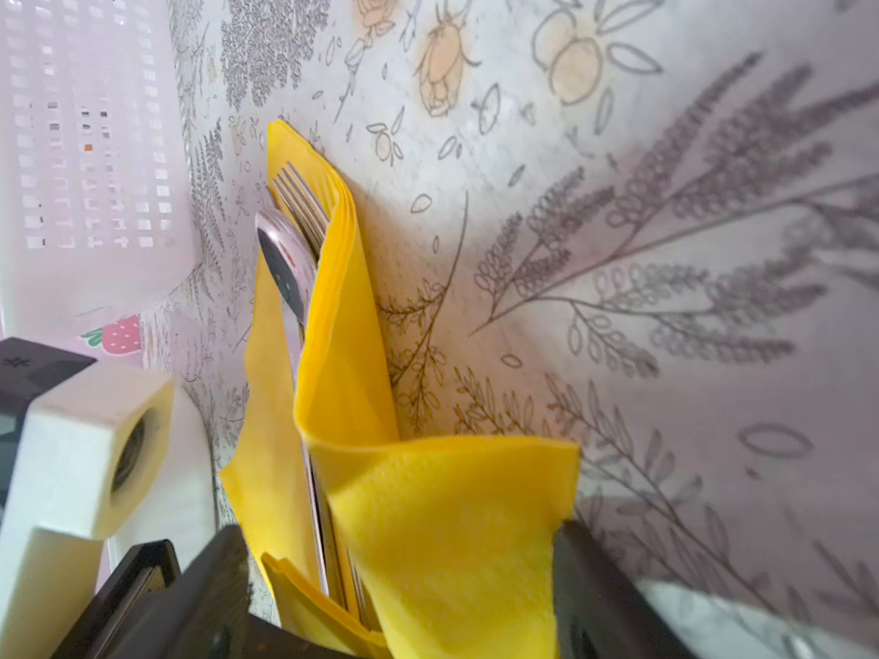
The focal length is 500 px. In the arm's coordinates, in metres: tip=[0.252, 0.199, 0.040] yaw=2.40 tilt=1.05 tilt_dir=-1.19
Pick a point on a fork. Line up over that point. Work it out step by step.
Fork: pixel (300, 200)
Spot straight below the gripper: (414, 546)
Gap right in the picture ≈ -0.087 m
Gap up in the picture ≈ 0.067 m
Picture right, in the arm's axes = (cos(yaw), sin(yaw)) = (cos(2.40), sin(2.40)) = (-0.737, 0.675)
Picture up, in the arm's axes = (-sin(yaw), cos(yaw)) = (-0.675, -0.737)
Move = gap right × picture right + gap up × picture up = -0.087 × (-0.737, 0.675) + 0.067 × (-0.675, -0.737) = (0.019, -0.108) m
New position = tip + move = (0.252, 0.199) + (0.019, -0.108) = (0.271, 0.091) m
Length of the move = √(0.019² + (-0.108)²) = 0.110 m
Already lined up (within 0.02 m)? 0.110 ≥ 0.02, so no
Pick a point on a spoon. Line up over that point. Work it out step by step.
Spoon: pixel (282, 263)
Spot straight below the gripper: (414, 546)
Gap right in the picture ≈ -0.093 m
Gap up in the picture ≈ 0.047 m
Picture right, in the arm's axes = (cos(yaw), sin(yaw)) = (cos(2.40), sin(2.40)) = (-0.737, 0.675)
Picture up, in the arm's axes = (-sin(yaw), cos(yaw)) = (-0.675, -0.737)
Move = gap right × picture right + gap up × picture up = -0.093 × (-0.737, 0.675) + 0.047 × (-0.675, -0.737) = (0.037, -0.097) m
New position = tip + move = (0.252, 0.199) + (0.037, -0.097) = (0.289, 0.102) m
Length of the move = √(0.037² + (-0.097)²) = 0.104 m
Already lined up (within 0.02 m)? 0.104 ≥ 0.02, so no
